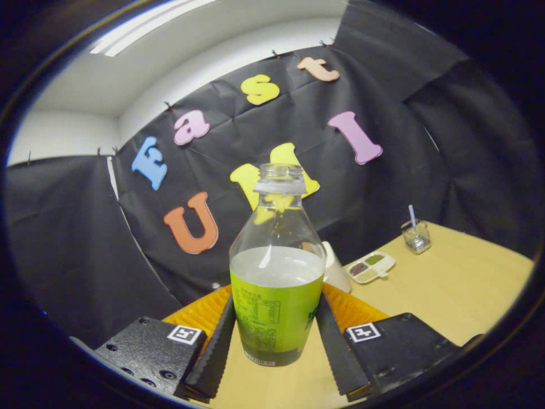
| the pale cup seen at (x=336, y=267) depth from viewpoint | 49.7 centimeters. |
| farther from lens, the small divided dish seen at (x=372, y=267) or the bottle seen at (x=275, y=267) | The small divided dish. |
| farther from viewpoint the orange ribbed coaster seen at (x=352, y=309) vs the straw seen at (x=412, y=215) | The straw. |
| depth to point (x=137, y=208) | 86.8 centimeters. |
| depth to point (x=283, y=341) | 9.0 centimeters. |
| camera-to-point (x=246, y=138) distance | 84.3 centimeters. |
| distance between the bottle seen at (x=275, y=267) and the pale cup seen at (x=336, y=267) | 48.2 centimeters. |
